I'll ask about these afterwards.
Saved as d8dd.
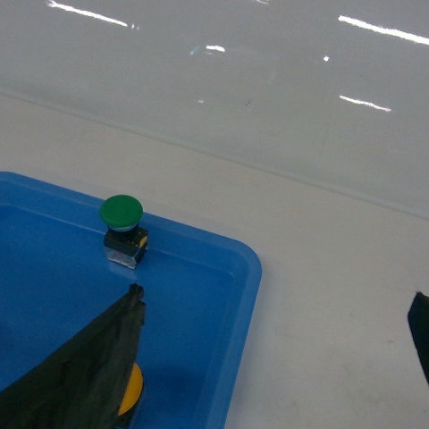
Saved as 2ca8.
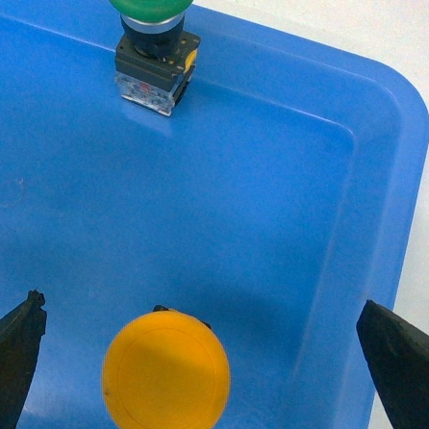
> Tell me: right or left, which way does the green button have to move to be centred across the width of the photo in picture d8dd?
right
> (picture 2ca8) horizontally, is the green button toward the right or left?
left
